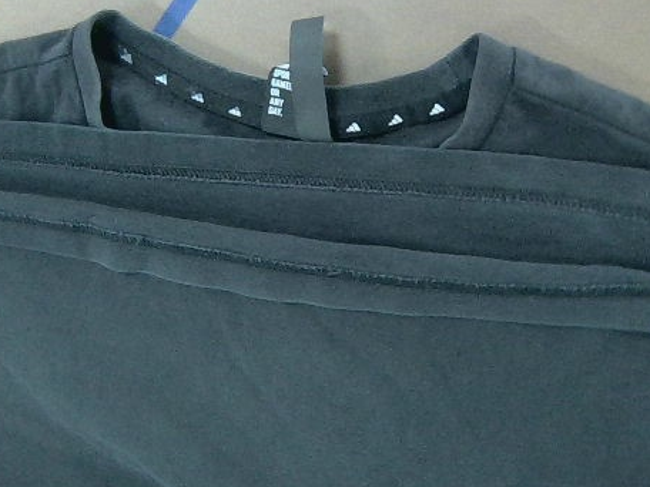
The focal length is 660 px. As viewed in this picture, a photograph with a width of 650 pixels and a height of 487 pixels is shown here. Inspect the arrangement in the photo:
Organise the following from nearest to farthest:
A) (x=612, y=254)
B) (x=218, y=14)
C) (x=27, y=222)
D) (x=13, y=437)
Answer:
(x=612, y=254) → (x=218, y=14) → (x=27, y=222) → (x=13, y=437)

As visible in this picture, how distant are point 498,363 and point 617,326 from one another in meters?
0.053

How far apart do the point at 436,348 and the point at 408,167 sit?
8.5 cm

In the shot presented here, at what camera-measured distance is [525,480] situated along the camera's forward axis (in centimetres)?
30.1

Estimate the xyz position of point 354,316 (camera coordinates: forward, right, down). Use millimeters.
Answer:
(313, 14, 35)

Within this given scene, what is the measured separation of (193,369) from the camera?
33.7cm

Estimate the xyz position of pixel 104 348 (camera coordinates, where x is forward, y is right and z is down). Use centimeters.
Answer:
(34.6, -11.5, 5.5)

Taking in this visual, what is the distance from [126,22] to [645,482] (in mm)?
316

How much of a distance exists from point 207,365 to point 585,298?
182 millimetres

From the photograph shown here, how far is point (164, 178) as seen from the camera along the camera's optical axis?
31.7cm

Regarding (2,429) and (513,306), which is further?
(2,429)

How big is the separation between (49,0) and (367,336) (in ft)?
0.752

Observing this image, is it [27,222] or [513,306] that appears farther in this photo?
[27,222]

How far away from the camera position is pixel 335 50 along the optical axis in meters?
0.300

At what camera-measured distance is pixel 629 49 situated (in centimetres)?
27.2

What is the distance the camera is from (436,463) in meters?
0.310

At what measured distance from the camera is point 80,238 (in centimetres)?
33.1

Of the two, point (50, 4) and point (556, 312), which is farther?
point (50, 4)

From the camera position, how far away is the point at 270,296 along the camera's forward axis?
1.040ft

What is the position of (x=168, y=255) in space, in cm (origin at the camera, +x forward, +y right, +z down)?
(32.2, -7.6, 0.6)

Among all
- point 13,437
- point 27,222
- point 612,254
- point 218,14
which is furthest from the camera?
point 13,437

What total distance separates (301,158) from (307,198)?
0.061 ft

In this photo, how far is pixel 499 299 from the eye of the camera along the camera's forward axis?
11.55 inches
